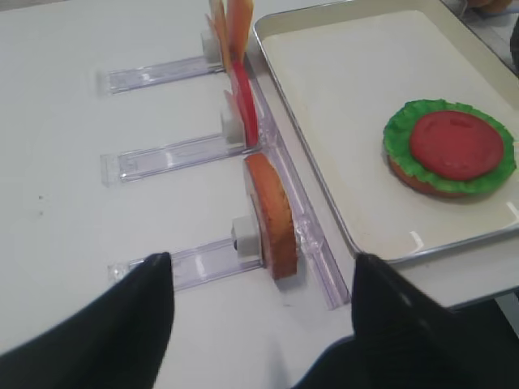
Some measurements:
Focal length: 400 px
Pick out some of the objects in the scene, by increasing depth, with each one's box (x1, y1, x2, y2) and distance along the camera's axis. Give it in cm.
brown toy bun slice: [245, 153, 298, 280]; 26.7 cm
clear acrylic rack: [109, 58, 350, 310]; 34.0 cm
red toy tomato slice: [230, 61, 259, 147]; 35.5 cm
brown toy bun slice: [388, 157, 467, 199]; 36.4 cm
red toy tomato slice: [410, 111, 504, 181]; 36.8 cm
orange toy food slice: [227, 0, 254, 62]; 41.1 cm
white rectangular tray: [255, 0, 519, 261]; 48.0 cm

